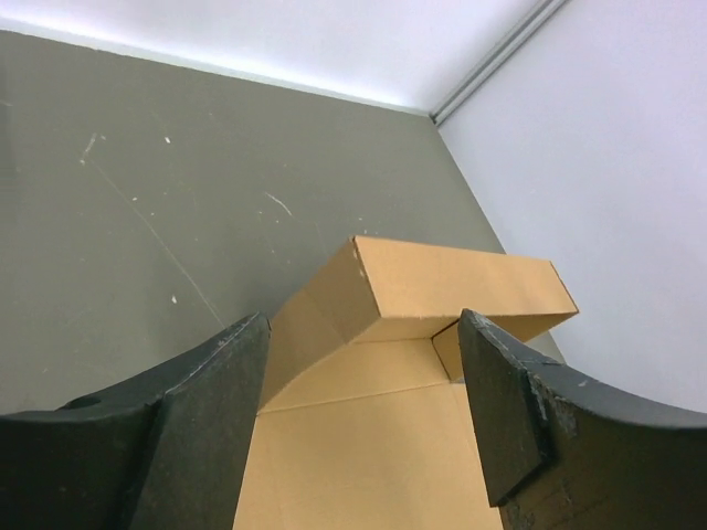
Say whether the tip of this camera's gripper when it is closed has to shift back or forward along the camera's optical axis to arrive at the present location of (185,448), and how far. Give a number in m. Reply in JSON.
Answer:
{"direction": "back", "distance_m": 0.067}

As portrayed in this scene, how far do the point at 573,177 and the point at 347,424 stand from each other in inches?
23.27

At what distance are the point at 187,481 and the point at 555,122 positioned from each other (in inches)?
32.61

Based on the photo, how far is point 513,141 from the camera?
819 millimetres

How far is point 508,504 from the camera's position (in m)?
0.10

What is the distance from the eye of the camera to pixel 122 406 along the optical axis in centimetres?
6.9

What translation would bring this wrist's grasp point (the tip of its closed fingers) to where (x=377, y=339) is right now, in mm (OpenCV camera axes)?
(20, 64, 339)

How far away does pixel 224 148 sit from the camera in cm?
50.2

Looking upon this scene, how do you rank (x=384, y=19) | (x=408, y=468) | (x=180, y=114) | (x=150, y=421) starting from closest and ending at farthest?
(x=150, y=421) < (x=408, y=468) < (x=180, y=114) < (x=384, y=19)

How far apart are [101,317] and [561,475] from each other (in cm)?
35.9

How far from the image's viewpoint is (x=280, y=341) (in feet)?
1.14

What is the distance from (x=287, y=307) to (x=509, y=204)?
627 mm

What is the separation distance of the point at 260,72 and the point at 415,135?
30.2 centimetres

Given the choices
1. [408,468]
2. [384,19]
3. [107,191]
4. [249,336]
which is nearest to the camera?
[249,336]

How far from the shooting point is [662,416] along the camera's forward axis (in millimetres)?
60

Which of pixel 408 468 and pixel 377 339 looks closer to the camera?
pixel 408 468

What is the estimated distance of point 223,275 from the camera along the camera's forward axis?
1.384 ft

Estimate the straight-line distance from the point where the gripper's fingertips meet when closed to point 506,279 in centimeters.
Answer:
25.8

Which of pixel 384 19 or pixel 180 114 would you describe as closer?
pixel 180 114

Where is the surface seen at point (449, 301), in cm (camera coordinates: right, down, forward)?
(6.5, 2.6, 31.2)

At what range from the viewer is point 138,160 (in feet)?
1.40

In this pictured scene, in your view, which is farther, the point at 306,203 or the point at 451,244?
the point at 451,244

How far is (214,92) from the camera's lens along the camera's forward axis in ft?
1.76

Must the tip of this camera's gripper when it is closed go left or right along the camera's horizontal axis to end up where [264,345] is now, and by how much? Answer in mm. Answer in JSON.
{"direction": "left", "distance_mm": 33}

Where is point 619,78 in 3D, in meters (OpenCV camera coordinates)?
(0.412, -0.296, 0.676)

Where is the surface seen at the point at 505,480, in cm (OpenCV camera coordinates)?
(3.4, 5.1, 10.0)

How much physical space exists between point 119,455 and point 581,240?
81.0 cm
